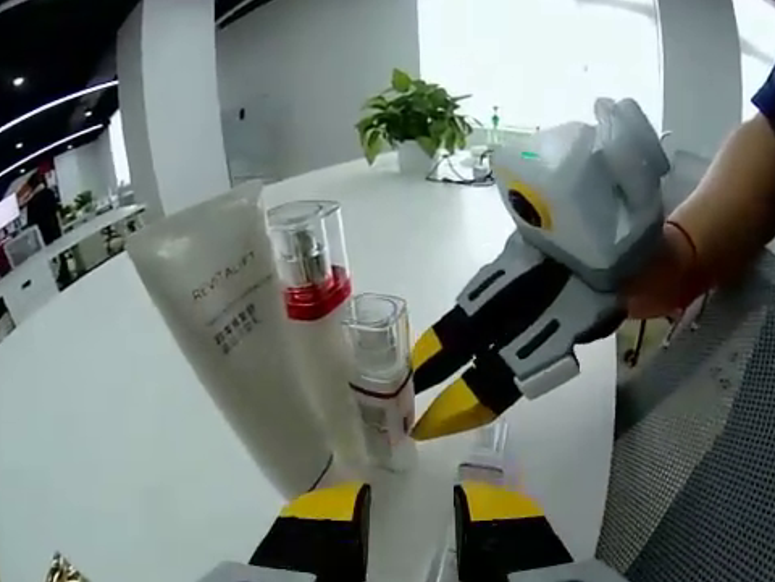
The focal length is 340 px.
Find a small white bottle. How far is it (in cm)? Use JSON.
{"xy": [377, 324], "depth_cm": 15.3}
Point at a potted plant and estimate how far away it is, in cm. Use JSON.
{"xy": [415, 117], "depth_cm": 93.3}
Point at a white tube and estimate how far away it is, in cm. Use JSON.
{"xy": [204, 265], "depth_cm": 9.9}
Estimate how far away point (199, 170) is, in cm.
220.2
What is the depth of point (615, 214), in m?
0.116
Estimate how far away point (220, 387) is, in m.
0.113
